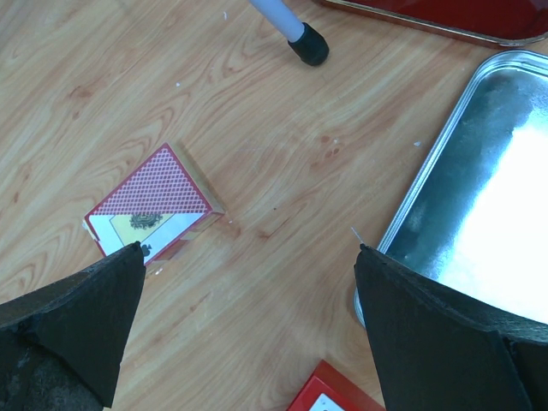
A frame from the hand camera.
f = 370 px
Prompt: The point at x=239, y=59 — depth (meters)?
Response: 0.278 m

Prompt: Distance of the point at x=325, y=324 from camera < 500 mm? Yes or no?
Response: yes

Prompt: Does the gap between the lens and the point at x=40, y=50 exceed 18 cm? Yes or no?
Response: yes

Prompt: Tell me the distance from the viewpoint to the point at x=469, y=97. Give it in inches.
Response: 9.1 in

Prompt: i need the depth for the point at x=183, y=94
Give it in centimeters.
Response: 28.8 cm

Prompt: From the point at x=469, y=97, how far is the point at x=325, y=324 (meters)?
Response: 0.166 m

